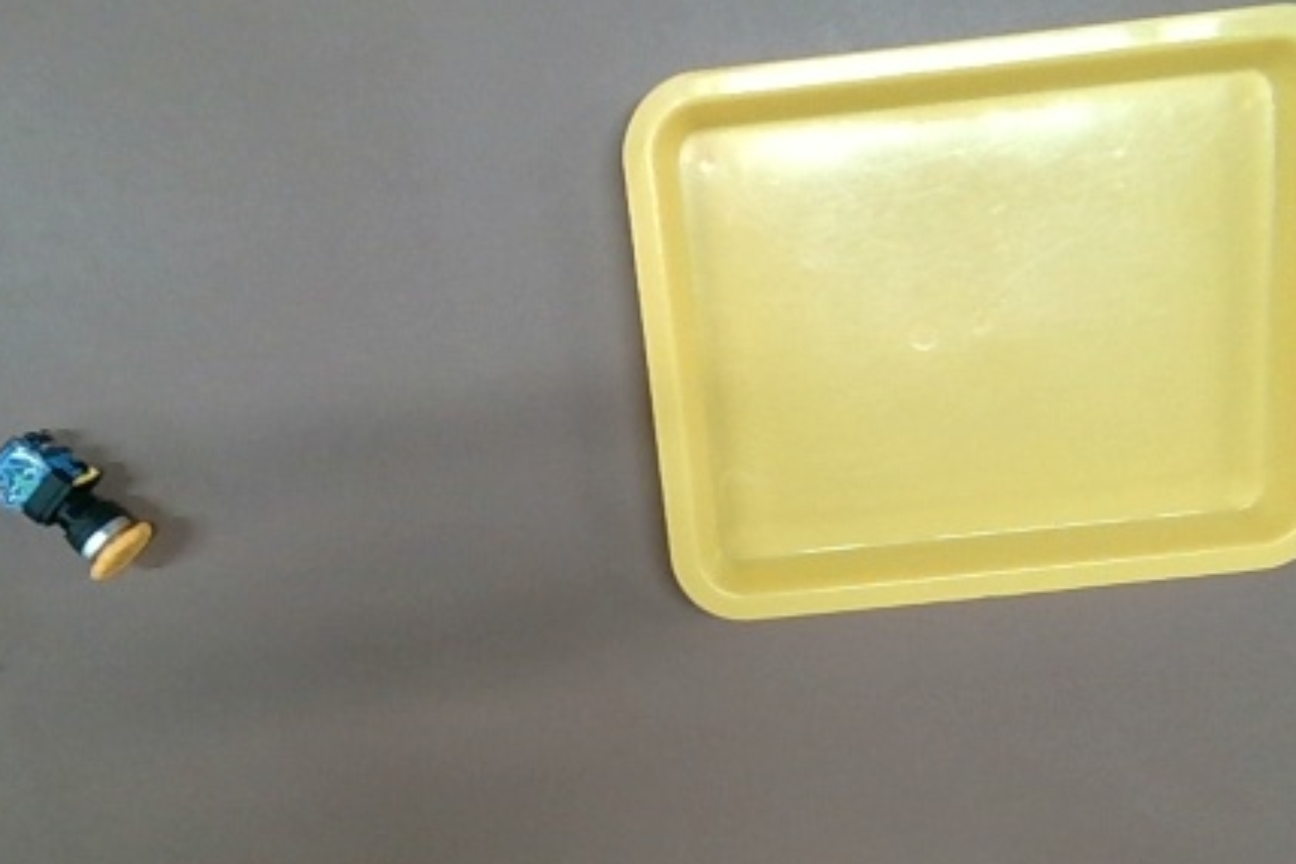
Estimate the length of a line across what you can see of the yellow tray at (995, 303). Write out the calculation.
True size ~ 26.2 cm
Opposite edges: (981, 41), (1042, 588)
Apparent size = sqrt((1042 - 981)**2 + (588 - 41)**2) = 550 px
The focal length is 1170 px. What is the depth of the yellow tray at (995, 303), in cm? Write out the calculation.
Distance from the camera = focal length * true size / apparent size = 1170 * 26.2 / 550 = 55.7 cm
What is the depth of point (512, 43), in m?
0.547
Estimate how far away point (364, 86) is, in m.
0.553
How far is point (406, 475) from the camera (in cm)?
60.6
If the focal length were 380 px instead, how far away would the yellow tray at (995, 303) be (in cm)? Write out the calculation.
Distance from the camera = focal length * true size / apparent size = 380 * 26.2 / 550 = 18.1 cm
